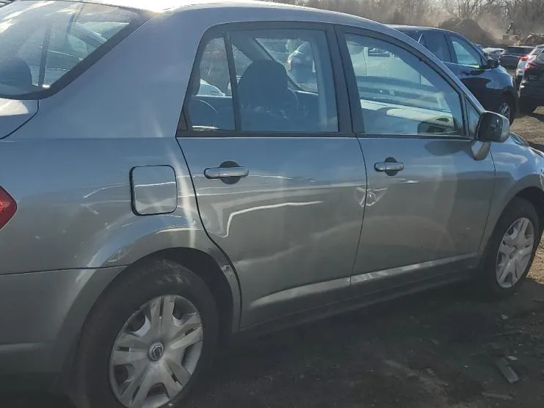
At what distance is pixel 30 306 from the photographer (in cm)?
257

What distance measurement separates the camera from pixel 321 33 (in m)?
3.79

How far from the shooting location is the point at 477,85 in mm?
13497

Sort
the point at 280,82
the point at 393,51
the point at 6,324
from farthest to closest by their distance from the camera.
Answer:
the point at 393,51, the point at 280,82, the point at 6,324

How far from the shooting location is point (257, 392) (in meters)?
3.57

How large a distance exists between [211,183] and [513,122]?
45.9 feet

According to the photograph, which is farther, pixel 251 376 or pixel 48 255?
pixel 251 376

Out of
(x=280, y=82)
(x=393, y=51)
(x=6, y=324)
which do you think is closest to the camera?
(x=6, y=324)

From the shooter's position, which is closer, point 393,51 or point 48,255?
point 48,255

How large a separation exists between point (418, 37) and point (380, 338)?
9098mm

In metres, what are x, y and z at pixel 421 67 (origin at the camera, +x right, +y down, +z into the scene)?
(0.81, -0.75, 4.34)

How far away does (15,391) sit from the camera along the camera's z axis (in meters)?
2.86

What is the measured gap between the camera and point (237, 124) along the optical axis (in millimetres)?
3250

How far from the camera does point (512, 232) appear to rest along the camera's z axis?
5.06 m

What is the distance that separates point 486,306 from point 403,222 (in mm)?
1391

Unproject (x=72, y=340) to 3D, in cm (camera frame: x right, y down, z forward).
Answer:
(-72, 49, 271)

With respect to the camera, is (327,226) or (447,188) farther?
(447,188)

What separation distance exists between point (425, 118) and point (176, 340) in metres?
2.01

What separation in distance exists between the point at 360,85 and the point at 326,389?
4.88 ft

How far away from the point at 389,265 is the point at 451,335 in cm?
79

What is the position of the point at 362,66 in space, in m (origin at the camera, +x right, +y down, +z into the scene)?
(0.45, -0.68, 3.92)

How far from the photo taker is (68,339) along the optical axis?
8.84ft

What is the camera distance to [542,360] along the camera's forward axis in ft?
14.3
